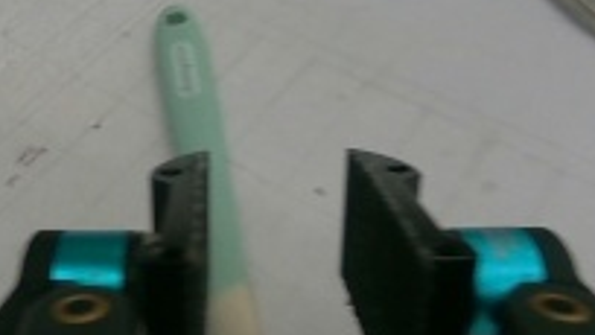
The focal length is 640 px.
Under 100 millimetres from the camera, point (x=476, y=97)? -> No.
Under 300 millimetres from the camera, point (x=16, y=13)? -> Yes.
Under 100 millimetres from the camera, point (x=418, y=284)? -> Yes.
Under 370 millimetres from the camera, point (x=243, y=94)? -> Yes.
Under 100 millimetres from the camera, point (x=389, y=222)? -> Yes.
